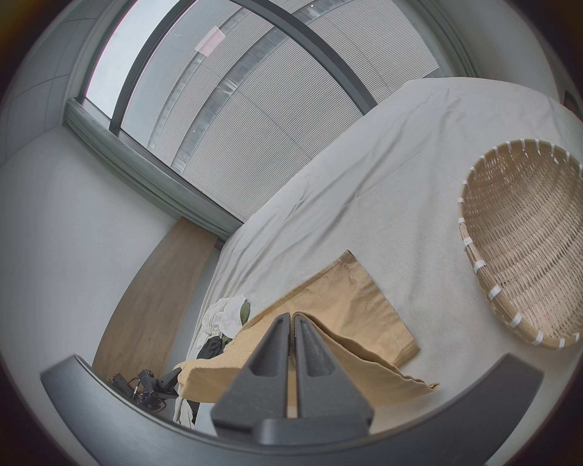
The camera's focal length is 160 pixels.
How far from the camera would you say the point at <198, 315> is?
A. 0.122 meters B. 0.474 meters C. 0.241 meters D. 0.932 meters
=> D
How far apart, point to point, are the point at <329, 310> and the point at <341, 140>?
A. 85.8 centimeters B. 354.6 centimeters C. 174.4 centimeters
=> A
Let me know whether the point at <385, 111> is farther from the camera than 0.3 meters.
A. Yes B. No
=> A
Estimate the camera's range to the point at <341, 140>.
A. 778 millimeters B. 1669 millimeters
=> A
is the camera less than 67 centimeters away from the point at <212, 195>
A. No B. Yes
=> A
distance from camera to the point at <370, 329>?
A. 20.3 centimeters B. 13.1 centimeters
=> A
